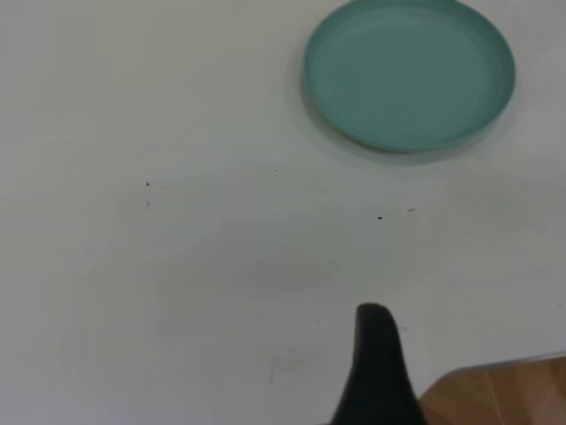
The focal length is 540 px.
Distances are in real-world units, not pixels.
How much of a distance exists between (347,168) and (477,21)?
0.682 feet

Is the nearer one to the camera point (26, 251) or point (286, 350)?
point (286, 350)

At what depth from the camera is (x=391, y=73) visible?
540 mm

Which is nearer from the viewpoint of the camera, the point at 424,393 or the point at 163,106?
the point at 424,393

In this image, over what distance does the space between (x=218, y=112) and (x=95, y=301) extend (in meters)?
0.212

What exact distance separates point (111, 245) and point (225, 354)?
141 millimetres

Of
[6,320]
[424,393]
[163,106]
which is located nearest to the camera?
[424,393]

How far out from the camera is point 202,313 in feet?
1.437

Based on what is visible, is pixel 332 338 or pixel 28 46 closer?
pixel 332 338

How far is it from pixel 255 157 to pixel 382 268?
15.8 centimetres

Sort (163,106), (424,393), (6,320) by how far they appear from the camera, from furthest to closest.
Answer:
1. (163,106)
2. (6,320)
3. (424,393)

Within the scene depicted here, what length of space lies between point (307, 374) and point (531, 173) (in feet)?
0.872

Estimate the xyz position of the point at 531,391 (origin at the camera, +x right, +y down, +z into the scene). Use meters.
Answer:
(0.177, 0.126, 0.400)

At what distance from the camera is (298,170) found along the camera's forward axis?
0.496m

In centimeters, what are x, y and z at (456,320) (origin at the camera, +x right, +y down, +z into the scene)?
(13.1, 8.0, 42.6)

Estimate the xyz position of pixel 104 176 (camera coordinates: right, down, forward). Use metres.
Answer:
(-0.170, -0.039, 0.503)

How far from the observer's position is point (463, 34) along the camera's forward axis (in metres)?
0.551

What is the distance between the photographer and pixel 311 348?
42.2cm

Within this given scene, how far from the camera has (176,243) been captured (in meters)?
0.468

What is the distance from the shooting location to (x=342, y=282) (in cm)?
44.5

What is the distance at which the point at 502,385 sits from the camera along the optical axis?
15.86 inches

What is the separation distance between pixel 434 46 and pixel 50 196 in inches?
15.69

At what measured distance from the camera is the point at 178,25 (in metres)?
0.586
